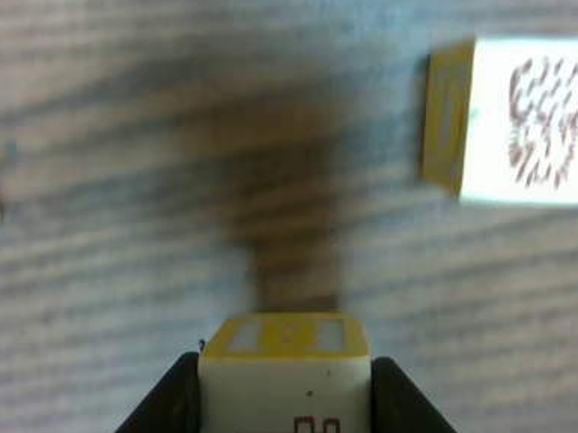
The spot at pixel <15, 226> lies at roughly 4.9 inches from the camera.
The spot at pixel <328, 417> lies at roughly 3.2 inches from the camera.
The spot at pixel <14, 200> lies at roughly 4.8 inches from the camera.
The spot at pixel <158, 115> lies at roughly 4.6 inches from the camera.
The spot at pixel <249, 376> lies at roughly 3.2 inches from the camera.
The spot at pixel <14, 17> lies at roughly 4.4 inches from the camera.
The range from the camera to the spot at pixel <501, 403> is 5.3 inches.
